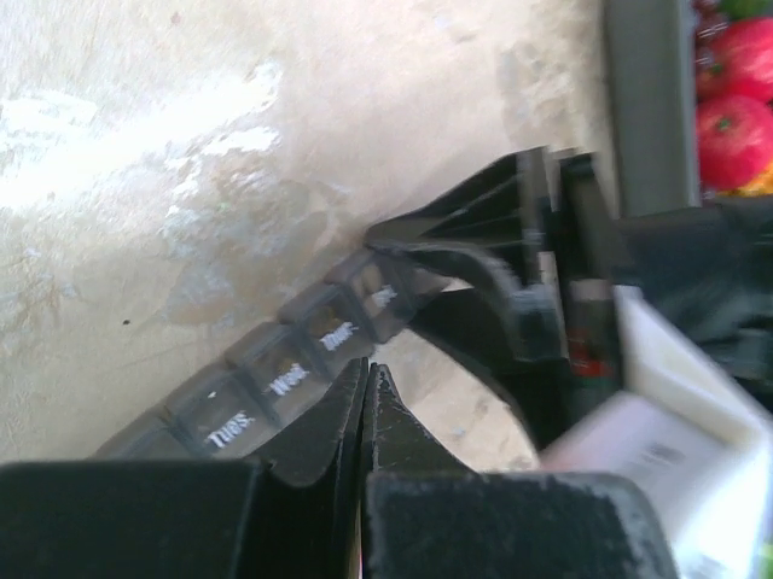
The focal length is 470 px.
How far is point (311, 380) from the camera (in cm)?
19.7
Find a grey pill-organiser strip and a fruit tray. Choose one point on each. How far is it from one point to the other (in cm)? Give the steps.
Grey pill-organiser strip: pixel (280, 368), depth ≈ 18.9 cm
Fruit tray: pixel (647, 33), depth ≈ 31.5 cm
Offset in the image plane ≈ 30.0 cm
Depth offset = 31.5 - 18.9 = 12.6 cm
Distance = √(offset in the image plane² + depth offset²) = √(30.0² + 12.6²) = 32.5 cm
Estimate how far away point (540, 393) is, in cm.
17.3
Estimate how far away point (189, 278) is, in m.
0.184
